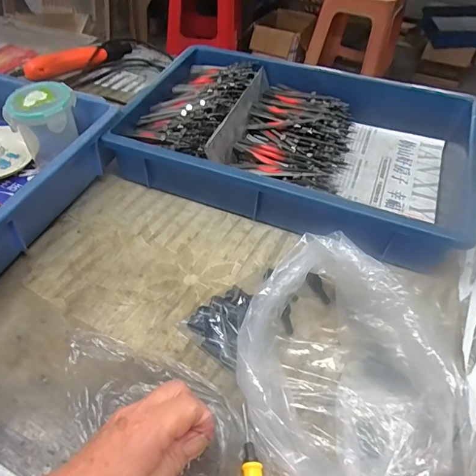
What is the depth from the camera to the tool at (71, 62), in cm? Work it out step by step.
Edge pixels: (10, 75), (131, 47)
Physical size parallel to the image plane ≈ 23.7 cm
Apparent size = √((131 − 10)² + (75 − 47)²) = 124 px
Focal length ≈ 400 px
Depth = focal length × physical size ÷ apparent size = 400 × 23.7 ÷ 124 = 76.5 cm
